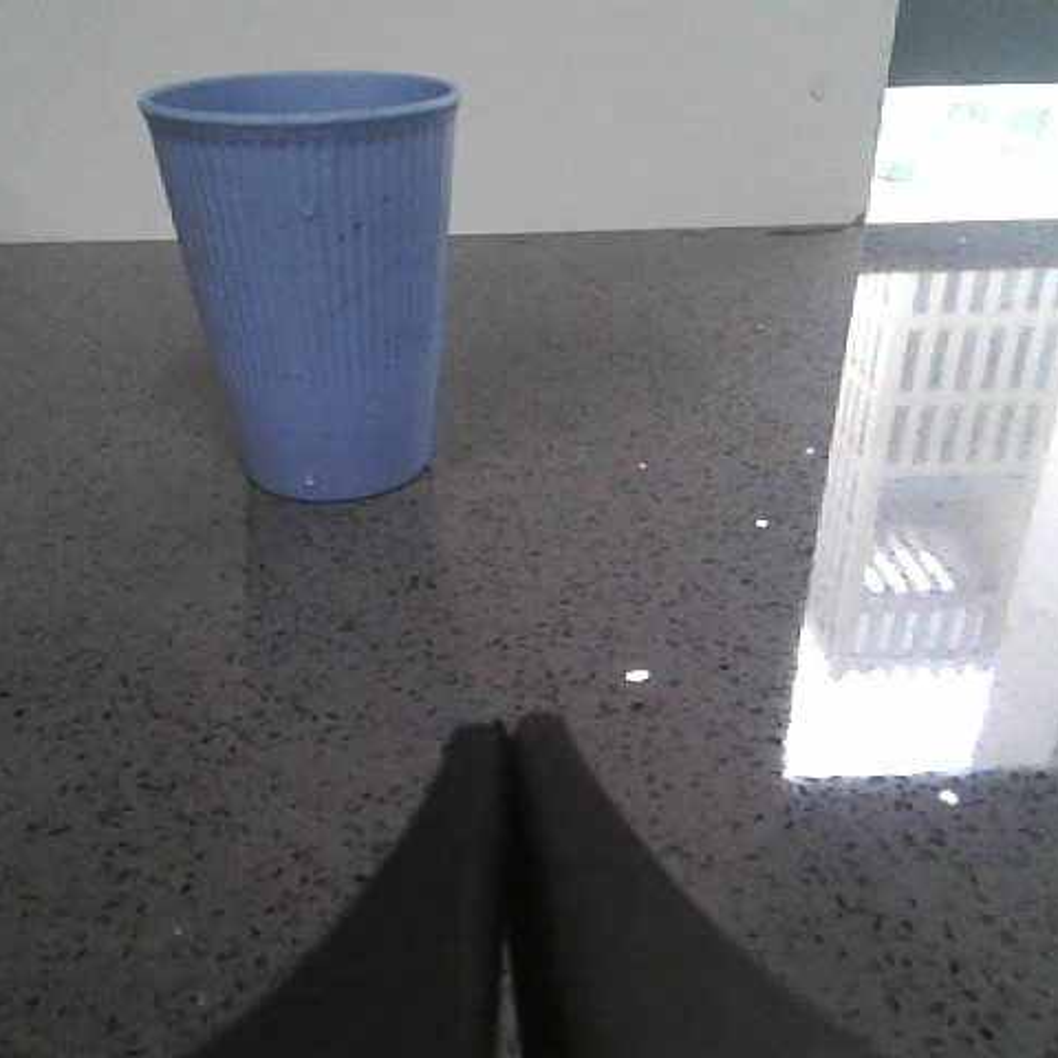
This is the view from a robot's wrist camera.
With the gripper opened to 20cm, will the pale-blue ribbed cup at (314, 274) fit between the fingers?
yep
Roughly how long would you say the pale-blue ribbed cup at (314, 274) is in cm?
12.0cm.
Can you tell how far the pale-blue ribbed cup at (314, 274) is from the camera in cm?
It's roughly 26.1cm from the lens.
